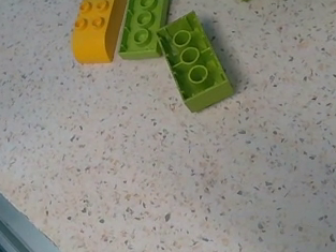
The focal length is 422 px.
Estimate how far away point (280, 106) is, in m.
0.27
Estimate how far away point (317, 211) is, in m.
0.24
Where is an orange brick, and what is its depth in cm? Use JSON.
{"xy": [98, 27], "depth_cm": 32.6}
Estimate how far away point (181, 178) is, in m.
0.28
